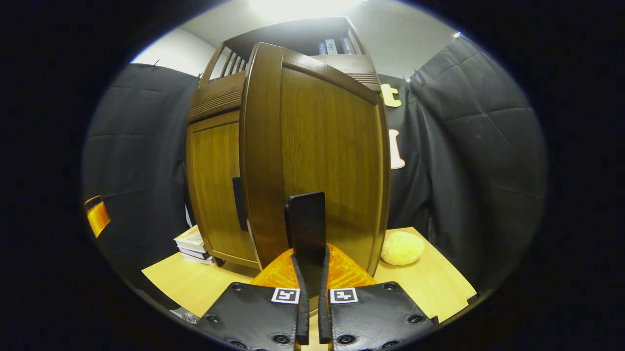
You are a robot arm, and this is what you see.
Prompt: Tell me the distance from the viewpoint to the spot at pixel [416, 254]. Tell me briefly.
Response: Close to 0.281m.

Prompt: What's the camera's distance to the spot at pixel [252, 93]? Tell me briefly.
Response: Somewhere near 0.091m.

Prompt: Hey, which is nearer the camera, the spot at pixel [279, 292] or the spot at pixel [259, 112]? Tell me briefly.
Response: The spot at pixel [279, 292].

